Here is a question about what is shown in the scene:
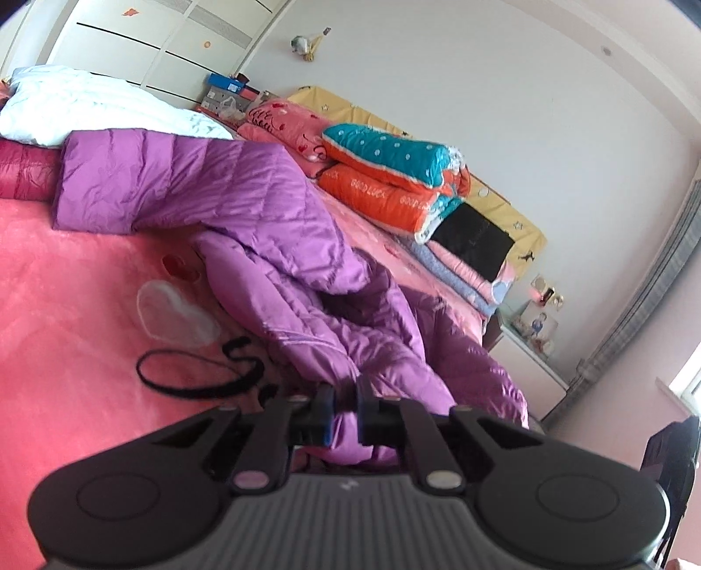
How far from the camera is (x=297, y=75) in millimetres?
1856

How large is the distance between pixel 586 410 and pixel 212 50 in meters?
3.328

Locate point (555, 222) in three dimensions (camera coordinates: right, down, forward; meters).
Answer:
(1.157, -0.496, 1.533)

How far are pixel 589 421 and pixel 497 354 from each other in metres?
0.639

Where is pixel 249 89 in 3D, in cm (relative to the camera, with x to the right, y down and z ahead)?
(-74.6, -161.0, 188.9)

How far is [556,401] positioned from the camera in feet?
4.402

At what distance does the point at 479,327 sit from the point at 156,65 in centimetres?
247.6

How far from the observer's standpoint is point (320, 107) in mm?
1791

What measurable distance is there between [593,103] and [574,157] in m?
0.449

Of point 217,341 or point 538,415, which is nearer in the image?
point 217,341

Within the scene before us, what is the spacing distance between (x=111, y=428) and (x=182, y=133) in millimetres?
407

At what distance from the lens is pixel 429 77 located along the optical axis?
1612 mm

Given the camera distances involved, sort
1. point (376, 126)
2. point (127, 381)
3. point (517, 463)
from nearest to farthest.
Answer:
point (517, 463), point (127, 381), point (376, 126)

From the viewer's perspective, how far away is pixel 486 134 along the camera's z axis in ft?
5.183

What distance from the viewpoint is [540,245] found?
1543mm

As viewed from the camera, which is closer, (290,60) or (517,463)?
(517,463)

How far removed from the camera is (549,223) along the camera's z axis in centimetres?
154.7

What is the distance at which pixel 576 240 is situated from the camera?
150.1cm

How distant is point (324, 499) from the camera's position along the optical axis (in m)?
0.055

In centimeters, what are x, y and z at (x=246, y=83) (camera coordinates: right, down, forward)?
(-79.4, -171.4, 193.2)

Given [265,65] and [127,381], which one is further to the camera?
[265,65]

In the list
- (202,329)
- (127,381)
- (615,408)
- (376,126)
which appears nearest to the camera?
(127,381)

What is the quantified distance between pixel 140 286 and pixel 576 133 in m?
2.142
